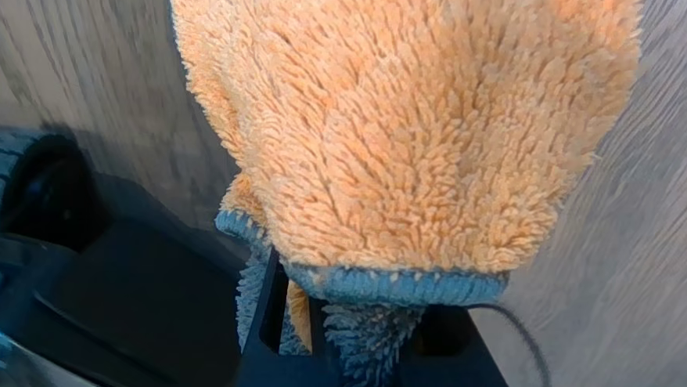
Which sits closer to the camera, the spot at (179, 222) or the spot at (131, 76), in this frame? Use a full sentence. From the camera's viewpoint, the closer of the spot at (179, 222) and the spot at (131, 76) is the spot at (131, 76).
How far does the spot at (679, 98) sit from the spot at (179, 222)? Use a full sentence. The direct distance between the spot at (179, 222) and the spot at (679, 98) works out to 45.2 centimetres.
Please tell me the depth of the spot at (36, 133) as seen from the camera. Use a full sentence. From the lens, the spot at (36, 133) is about 43.0 centimetres away.
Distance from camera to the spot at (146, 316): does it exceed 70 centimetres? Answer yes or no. no
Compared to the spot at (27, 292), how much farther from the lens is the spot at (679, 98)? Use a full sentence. The depth offset of the spot at (679, 98) relative to the spot at (27, 292) is 7.0 centimetres.
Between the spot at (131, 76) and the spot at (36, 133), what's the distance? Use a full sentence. Going straight from the spot at (131, 76) to the spot at (36, 133) covers 9.9 centimetres.
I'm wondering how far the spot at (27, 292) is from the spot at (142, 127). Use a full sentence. The vector from the spot at (142, 127) to the spot at (27, 292) has a length of 20.4 centimetres.
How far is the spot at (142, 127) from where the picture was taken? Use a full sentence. The spot at (142, 127) has a depth from the camera of 46.7 centimetres.
